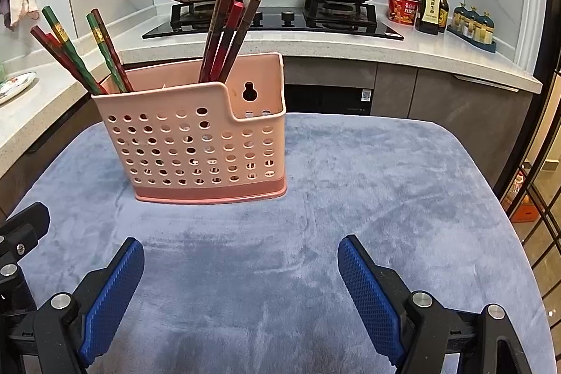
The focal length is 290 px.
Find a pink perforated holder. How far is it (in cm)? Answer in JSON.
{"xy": [188, 141], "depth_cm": 27.4}
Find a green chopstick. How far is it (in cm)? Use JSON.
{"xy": [69, 51], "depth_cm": 21.1}
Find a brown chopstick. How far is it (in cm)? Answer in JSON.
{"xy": [253, 5], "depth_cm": 18.4}
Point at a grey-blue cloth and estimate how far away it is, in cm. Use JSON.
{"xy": [243, 350], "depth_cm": 19.2}
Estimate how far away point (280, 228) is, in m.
0.29
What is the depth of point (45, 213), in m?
0.13
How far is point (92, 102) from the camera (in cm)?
59.8
